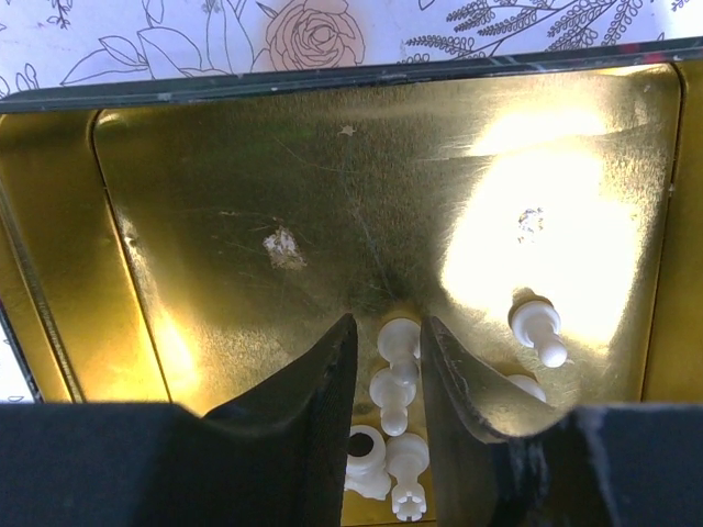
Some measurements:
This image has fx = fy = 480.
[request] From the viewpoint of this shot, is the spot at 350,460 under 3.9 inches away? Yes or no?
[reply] No.
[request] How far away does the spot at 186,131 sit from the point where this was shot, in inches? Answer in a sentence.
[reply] Its depth is about 5.5 inches.
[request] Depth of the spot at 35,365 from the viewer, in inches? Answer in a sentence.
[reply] That's 4.4 inches.
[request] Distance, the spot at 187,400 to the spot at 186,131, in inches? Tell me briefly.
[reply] Best guess: 3.7 inches.
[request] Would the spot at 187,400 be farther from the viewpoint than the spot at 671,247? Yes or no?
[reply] Yes.
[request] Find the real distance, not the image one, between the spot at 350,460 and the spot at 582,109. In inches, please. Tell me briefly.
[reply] Looks like 5.2 inches.
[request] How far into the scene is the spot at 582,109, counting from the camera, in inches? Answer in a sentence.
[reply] Its depth is about 5.1 inches.
